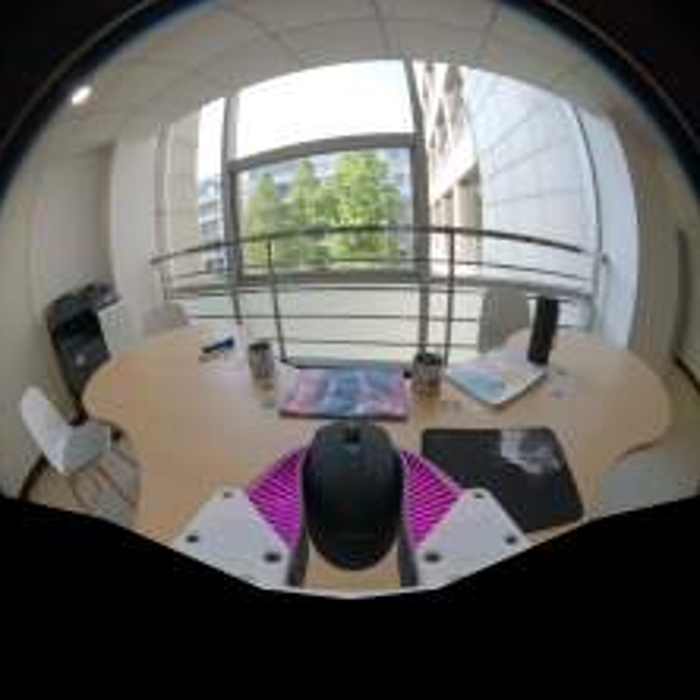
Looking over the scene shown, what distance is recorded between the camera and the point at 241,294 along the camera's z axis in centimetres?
221.9

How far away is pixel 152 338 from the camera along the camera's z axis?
1129 millimetres

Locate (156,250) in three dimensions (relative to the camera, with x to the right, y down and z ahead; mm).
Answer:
(-1944, -994, 2113)

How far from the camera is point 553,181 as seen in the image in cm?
168.6

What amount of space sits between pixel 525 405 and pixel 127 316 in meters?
2.340

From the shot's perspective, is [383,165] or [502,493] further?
[383,165]

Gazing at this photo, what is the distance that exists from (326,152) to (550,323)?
6.105ft

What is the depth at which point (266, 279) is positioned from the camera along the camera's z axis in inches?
84.33

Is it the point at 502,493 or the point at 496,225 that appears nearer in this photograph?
the point at 502,493

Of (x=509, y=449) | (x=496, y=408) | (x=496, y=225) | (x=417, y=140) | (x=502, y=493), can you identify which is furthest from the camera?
(x=496, y=225)

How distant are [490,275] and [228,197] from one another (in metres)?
2.160

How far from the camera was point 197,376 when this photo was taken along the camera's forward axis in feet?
2.503

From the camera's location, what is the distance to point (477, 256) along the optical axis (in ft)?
5.658

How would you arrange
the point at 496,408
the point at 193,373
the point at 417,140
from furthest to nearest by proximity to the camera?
the point at 417,140
the point at 193,373
the point at 496,408

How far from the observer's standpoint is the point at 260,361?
2.353 ft

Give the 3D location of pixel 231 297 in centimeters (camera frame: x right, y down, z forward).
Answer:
(-103.2, -45.4, 222.9)

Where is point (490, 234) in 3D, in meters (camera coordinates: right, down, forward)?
(0.938, -0.769, 1.557)

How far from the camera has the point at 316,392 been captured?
0.657 metres

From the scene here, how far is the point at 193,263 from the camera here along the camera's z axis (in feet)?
7.243

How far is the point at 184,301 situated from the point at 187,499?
259.4 centimetres

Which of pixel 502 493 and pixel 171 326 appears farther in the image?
pixel 171 326

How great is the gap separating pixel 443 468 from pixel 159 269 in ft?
9.547

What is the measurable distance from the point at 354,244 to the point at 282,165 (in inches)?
35.27
